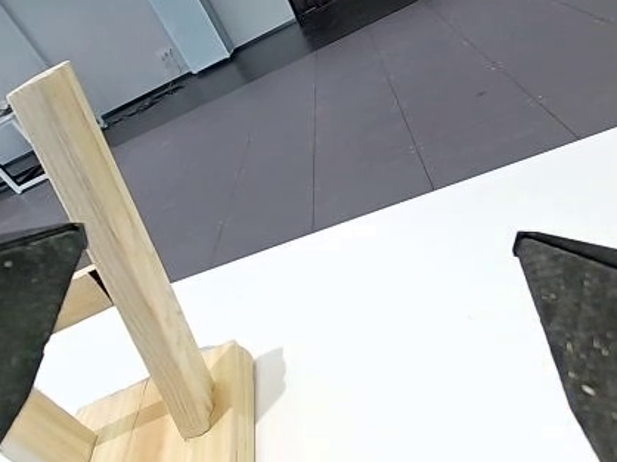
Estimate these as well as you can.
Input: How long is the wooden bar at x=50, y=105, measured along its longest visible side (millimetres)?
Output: 211 mm
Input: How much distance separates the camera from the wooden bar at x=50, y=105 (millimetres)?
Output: 204 mm
